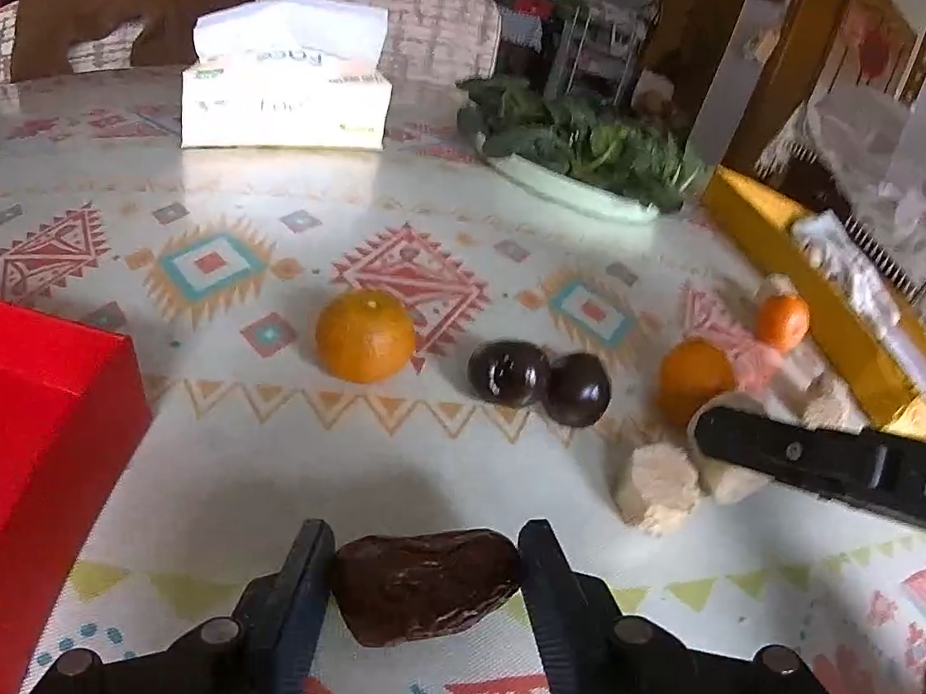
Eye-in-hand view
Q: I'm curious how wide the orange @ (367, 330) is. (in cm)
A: 3.2 cm wide.
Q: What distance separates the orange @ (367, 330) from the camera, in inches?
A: Approximately 6.2 in.
